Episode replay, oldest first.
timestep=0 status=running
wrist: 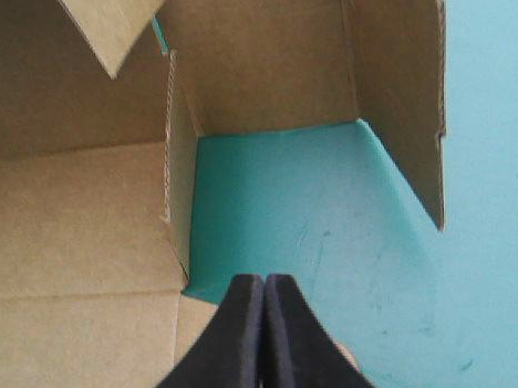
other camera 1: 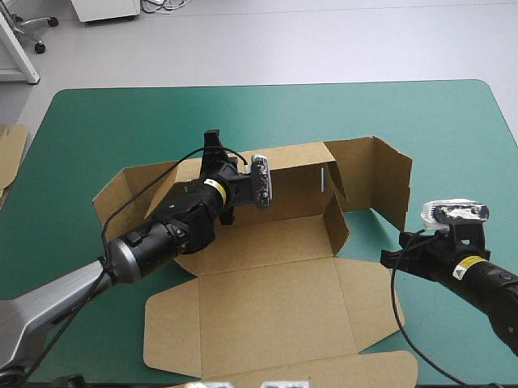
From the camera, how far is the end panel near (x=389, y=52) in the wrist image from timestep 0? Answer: About 24.4cm.
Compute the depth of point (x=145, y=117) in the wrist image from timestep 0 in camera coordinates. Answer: About 32.7cm.
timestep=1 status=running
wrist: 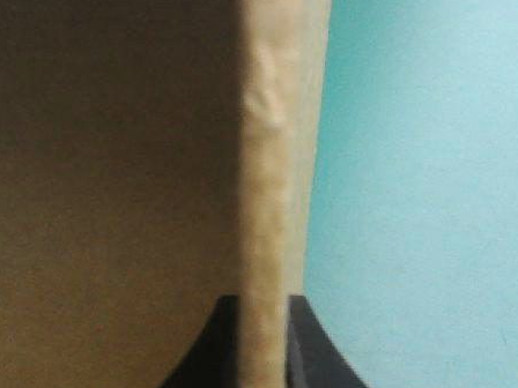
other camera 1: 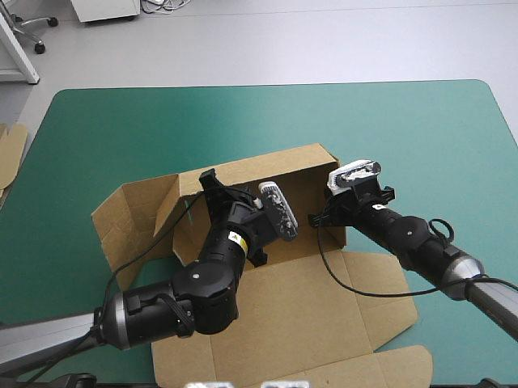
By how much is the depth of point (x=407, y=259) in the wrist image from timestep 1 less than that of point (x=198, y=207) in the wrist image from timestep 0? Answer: 7.8cm.
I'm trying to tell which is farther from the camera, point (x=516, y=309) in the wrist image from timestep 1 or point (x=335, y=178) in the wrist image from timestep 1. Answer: Point (x=335, y=178) in the wrist image from timestep 1.
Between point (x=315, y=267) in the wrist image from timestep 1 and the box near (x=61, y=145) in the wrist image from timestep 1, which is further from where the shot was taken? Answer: Point (x=315, y=267) in the wrist image from timestep 1.
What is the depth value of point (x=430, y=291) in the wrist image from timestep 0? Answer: About 27.6cm.
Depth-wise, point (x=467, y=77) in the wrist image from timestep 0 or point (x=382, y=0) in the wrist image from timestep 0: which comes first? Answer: Point (x=382, y=0) in the wrist image from timestep 0.
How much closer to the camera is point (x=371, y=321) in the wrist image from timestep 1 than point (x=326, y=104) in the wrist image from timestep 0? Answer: 8.7cm.
